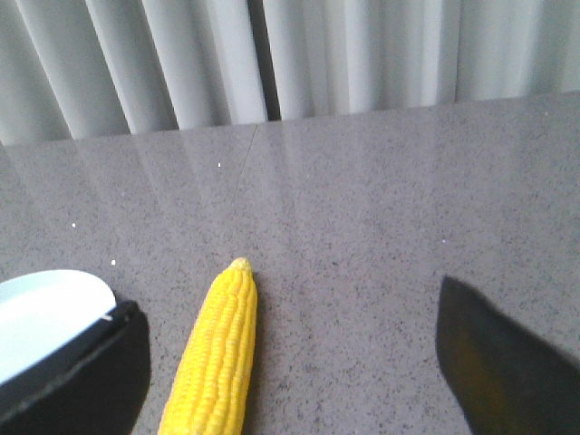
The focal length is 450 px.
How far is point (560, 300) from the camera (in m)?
0.357
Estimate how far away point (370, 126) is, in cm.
66.3
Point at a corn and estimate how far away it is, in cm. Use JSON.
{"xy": [206, 403], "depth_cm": 27.0}
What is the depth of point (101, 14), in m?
0.656
